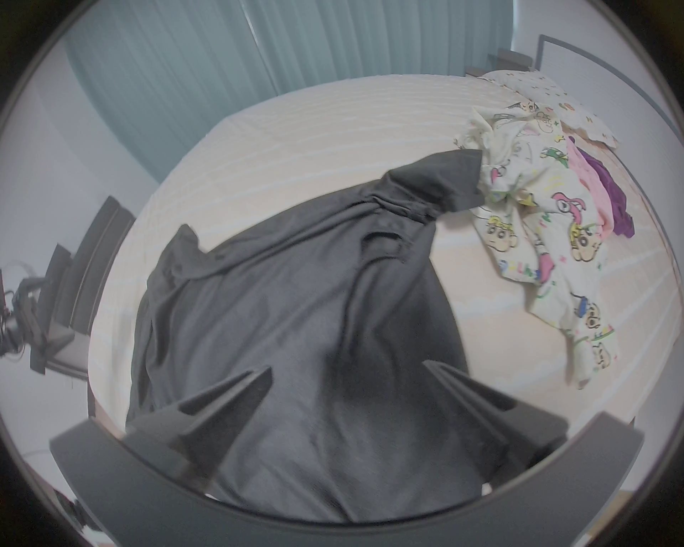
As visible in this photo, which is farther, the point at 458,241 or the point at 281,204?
the point at 281,204

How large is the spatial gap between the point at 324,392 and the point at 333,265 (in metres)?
0.120

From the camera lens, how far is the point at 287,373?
0.152m

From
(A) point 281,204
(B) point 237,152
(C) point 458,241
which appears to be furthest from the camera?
(B) point 237,152

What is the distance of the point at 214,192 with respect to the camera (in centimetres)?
33.2

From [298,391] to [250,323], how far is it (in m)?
0.086

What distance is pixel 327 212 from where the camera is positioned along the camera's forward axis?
0.726 ft

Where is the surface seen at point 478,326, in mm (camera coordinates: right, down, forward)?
(125, 47, 141)

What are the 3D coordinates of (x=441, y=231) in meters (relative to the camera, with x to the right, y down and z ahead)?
(0.113, -0.048, 0.190)

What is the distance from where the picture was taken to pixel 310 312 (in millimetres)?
174

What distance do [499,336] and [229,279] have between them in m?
0.302

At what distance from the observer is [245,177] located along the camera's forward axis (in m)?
0.325

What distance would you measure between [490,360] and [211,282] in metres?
0.325

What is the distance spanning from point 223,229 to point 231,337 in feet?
0.590

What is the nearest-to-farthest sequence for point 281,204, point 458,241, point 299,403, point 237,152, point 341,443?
point 341,443
point 299,403
point 458,241
point 281,204
point 237,152

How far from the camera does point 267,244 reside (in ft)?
0.701

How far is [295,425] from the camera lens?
128 mm

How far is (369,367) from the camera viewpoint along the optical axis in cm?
14.0

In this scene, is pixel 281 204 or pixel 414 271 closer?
pixel 414 271

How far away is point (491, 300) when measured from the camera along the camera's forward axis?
147mm

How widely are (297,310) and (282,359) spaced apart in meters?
0.050

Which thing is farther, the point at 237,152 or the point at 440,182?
the point at 237,152

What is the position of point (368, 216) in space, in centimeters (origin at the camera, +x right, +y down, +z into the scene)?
(3.1, -6.6, 20.7)
